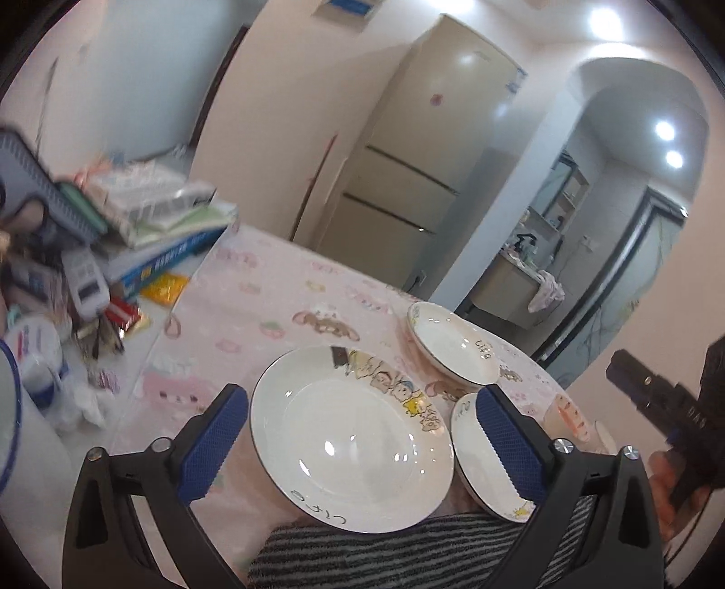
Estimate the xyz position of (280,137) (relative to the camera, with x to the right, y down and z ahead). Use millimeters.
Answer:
(-484, -997, 1381)

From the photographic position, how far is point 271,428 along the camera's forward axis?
0.713 feet

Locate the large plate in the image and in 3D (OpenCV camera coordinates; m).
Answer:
(349, 435), at (-0.013, 0.129, 0.256)

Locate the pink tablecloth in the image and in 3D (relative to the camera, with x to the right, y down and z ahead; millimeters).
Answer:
(271, 290), at (-129, -22, 384)

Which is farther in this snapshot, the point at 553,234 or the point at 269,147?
the point at 553,234

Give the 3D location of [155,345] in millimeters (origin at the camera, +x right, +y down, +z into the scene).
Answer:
(-204, 40, 217)

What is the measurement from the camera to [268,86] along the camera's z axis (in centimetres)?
117.7

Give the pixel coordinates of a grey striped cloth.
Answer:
(408, 547)

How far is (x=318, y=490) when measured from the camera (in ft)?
0.61

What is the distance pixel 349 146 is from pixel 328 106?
1.115 ft

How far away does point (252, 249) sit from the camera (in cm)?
44.5

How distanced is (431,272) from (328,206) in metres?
0.80

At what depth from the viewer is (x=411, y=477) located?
24.0 cm

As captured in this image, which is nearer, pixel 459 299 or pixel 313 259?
pixel 313 259

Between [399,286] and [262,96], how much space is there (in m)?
1.41

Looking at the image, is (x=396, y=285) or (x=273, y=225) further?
(x=273, y=225)

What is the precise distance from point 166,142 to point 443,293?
3609 millimetres

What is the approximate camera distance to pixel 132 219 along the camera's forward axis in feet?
0.81

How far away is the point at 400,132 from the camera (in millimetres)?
1041

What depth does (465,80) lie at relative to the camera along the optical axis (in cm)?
88.9
